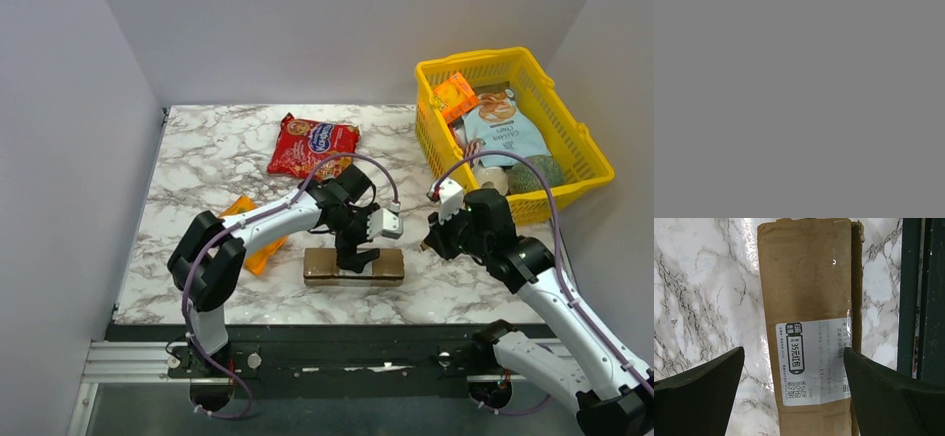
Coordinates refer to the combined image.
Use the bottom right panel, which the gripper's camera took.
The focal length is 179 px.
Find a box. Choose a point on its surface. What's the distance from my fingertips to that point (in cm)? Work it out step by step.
Where the fingertips would meet: at (793, 351), depth ≈ 14.9 cm
Box: at (808, 299), depth ≈ 14.0 cm
Ahead = object depth - fingertip depth = 14.0 - 14.9 = -0.9 cm
Right of the fingertips ≈ 1.3 cm
Down from the fingertips ≈ -4.2 cm
Straight-line distance = sqrt(ahead^2 + right^2 + down^2) = sqrt((-0.9)^2 + 1.3^2 + (-4.2)^2) = 4.5 cm
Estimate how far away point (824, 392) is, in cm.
15.9
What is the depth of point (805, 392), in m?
0.158
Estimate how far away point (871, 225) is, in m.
0.202
